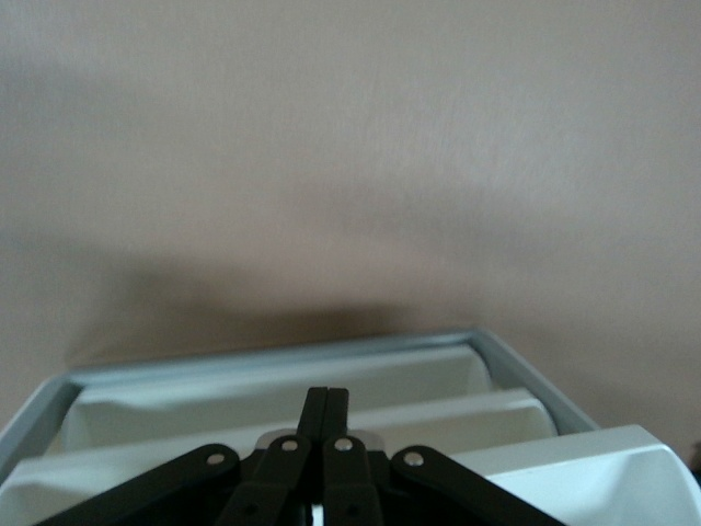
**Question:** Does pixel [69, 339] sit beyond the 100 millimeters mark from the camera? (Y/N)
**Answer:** Y

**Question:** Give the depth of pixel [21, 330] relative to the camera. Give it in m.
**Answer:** That's 0.242 meters.

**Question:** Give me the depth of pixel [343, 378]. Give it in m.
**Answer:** Depth: 0.270 meters.

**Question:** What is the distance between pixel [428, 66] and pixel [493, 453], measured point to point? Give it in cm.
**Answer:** Straight line: 20.6 centimeters.

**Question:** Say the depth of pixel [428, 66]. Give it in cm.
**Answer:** 24.5 centimeters, roughly.

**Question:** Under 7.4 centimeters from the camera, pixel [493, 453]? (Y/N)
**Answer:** N

